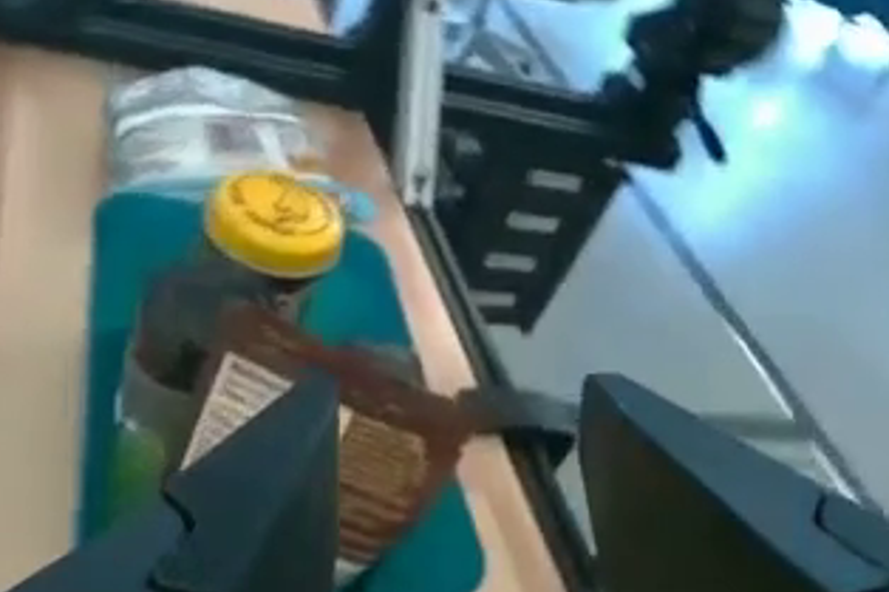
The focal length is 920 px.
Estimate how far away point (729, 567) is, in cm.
7.1
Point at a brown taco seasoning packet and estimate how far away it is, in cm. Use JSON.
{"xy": [406, 429], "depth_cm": 26.3}
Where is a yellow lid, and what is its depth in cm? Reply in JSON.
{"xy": [267, 216], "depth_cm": 31.8}
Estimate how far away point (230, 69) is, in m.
0.615
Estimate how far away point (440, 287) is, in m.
0.522
